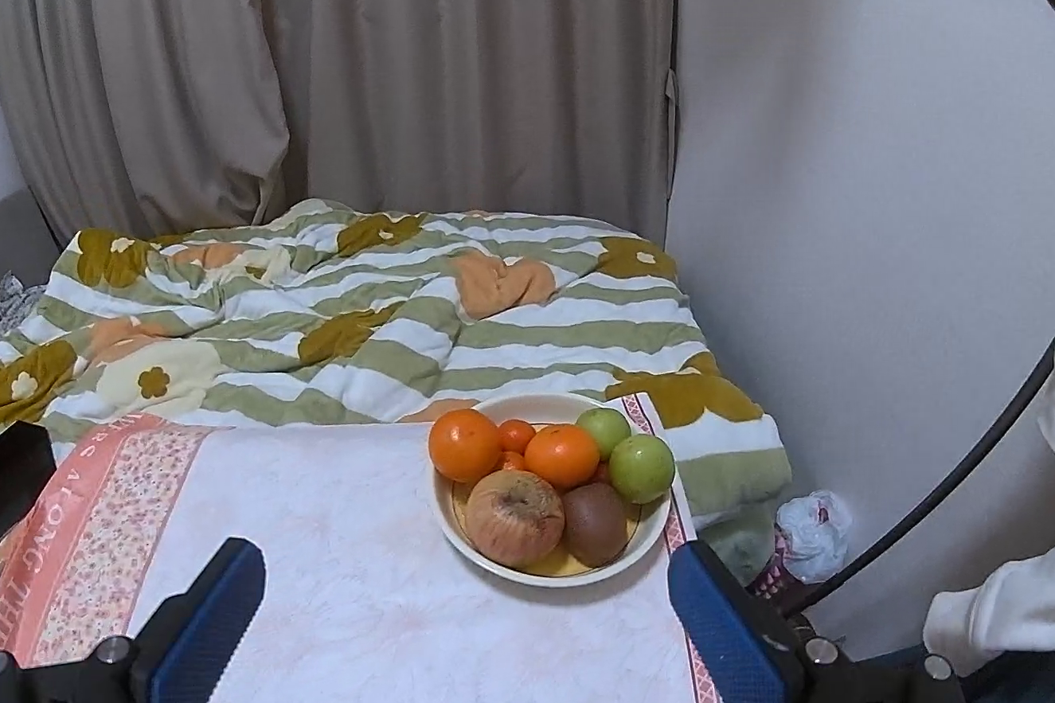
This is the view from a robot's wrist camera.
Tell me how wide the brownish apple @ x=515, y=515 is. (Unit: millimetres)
Around 71 mm, I'd say.
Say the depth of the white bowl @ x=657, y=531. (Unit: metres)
I'd estimate 0.34 m.
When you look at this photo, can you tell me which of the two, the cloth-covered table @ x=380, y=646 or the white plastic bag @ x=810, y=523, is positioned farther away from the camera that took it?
The white plastic bag is further.
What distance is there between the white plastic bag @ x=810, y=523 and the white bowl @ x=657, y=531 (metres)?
Close to 0.53 m.
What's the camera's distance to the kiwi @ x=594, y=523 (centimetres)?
It's roughly 34 cm from the lens.
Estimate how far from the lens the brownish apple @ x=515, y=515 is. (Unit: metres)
0.32 m, roughly.
